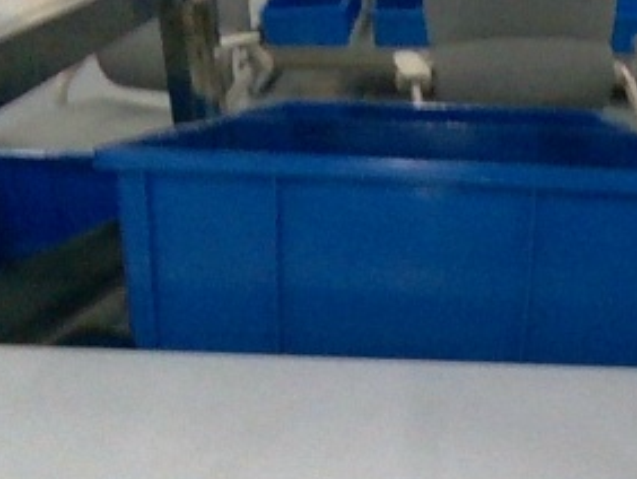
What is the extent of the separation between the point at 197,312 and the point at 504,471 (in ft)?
0.989

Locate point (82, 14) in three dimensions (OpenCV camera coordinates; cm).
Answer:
(-24.4, -23.3, 103.1)

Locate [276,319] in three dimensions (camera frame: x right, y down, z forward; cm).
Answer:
(-3.1, 6.3, 71.7)

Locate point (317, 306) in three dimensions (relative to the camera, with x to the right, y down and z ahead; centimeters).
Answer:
(0.0, 5.2, 70.9)

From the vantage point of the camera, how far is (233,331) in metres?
0.726

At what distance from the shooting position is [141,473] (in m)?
0.538

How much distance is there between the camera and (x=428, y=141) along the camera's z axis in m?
1.036

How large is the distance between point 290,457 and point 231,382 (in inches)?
4.11

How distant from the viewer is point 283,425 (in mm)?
577

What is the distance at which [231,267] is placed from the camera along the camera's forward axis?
71.1 cm

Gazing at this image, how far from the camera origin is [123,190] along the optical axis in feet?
2.332

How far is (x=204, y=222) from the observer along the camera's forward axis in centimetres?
70.4

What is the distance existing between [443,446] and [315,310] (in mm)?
198

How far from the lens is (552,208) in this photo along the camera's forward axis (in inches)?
25.75

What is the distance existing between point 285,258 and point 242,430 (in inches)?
6.59

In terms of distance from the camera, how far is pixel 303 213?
69.0 centimetres

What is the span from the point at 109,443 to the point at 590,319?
0.354 meters
